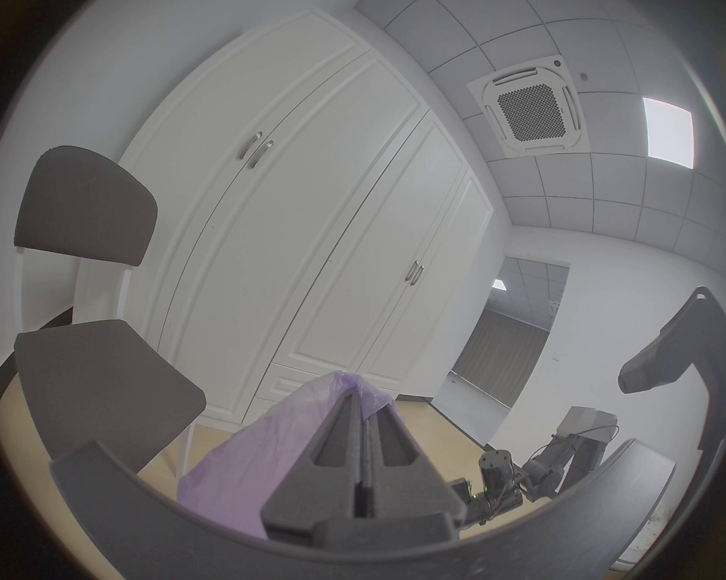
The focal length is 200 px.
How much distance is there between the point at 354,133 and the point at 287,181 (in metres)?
0.321

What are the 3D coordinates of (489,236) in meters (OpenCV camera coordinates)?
(1.604, -0.687, 2.185)

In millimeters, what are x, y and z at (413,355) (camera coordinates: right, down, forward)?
(290, 372, 1077)

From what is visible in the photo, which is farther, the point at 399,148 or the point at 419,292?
the point at 419,292

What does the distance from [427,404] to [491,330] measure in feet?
14.906

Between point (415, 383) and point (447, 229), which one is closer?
point (447, 229)

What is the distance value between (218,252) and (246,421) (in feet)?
2.328

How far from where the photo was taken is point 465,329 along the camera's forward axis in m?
2.419

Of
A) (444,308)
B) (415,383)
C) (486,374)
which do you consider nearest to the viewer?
(444,308)

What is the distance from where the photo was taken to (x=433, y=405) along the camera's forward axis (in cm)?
241.9

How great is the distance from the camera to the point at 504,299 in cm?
508.3

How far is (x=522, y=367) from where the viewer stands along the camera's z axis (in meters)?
4.993

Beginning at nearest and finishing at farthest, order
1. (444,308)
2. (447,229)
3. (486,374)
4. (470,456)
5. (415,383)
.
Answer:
(447,229), (444,308), (470,456), (415,383), (486,374)

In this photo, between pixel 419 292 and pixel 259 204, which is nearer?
pixel 259 204

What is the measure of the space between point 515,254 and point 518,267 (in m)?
1.433

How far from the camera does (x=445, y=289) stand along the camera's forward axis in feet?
3.484

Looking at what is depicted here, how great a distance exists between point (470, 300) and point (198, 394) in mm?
2607

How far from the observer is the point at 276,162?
0.518 metres

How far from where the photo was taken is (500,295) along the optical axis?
5.052 metres

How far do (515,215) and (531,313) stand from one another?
4.013m

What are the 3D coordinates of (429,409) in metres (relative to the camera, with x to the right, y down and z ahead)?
(0.864, 1.539, 2.226)

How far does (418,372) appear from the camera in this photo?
2088 mm

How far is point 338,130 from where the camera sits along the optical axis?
57.5 centimetres
